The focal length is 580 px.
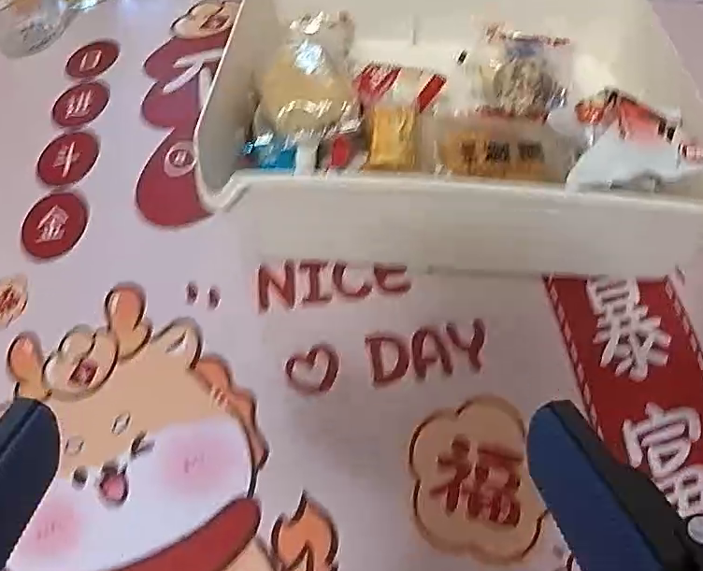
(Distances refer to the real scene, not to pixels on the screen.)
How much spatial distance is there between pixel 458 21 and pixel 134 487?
41.6 centimetres

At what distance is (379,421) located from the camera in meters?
0.300

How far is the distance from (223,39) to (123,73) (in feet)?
0.314

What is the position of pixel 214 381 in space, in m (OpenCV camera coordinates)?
(-0.075, 0.054, 0.310)

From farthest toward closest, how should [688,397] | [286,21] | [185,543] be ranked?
[286,21] > [688,397] > [185,543]

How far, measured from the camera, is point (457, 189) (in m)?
0.271

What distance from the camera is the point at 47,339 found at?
1.056ft

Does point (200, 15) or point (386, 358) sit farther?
point (200, 15)

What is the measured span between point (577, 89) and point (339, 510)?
371 millimetres

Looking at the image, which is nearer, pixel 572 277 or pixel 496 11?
pixel 572 277

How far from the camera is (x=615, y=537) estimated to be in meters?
0.076

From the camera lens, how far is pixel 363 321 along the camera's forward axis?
331 mm

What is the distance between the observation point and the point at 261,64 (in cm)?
39.9

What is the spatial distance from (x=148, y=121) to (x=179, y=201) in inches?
3.70

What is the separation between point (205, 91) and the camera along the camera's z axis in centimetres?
43.7

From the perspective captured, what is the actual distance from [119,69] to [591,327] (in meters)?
0.435

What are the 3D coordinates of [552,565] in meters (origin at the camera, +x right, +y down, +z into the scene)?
(0.106, 0.143, 0.257)

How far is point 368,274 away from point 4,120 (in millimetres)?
357

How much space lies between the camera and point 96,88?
44.7cm

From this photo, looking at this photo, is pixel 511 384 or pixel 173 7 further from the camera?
pixel 173 7

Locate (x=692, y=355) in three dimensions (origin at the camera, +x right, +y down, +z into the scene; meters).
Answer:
(0.215, 0.047, 0.315)

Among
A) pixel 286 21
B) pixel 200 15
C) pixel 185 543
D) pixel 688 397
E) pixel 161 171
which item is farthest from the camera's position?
pixel 200 15

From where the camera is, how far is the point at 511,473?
284 millimetres
